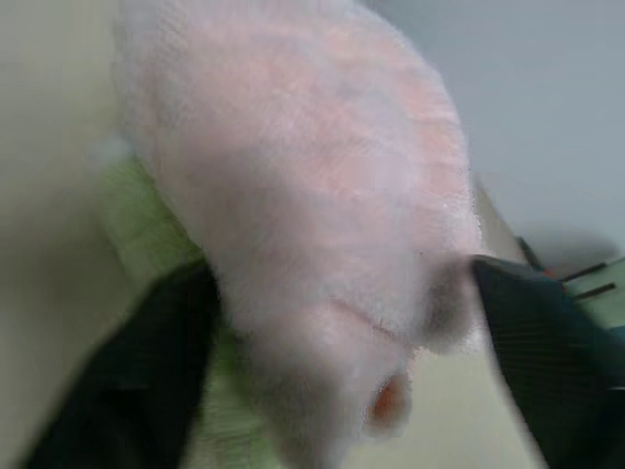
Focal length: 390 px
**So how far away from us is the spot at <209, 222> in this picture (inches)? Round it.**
3

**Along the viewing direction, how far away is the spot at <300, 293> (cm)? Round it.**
7

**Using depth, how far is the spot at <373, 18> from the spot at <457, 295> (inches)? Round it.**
3

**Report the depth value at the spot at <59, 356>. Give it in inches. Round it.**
4

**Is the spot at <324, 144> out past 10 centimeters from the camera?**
no

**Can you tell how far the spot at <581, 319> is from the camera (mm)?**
67

